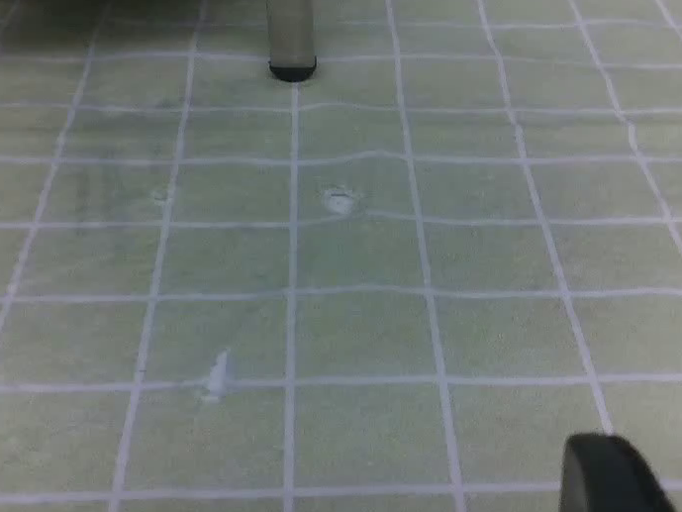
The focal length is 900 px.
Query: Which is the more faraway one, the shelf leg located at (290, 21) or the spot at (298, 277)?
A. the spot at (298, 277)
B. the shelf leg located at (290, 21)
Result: B
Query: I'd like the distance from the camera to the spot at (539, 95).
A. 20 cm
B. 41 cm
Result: B
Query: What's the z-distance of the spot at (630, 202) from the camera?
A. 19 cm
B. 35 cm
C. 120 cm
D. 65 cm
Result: B
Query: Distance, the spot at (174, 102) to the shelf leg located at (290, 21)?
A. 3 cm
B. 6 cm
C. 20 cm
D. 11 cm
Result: B
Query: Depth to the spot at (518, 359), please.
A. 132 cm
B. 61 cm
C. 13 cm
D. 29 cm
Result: D
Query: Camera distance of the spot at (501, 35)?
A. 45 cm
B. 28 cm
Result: A
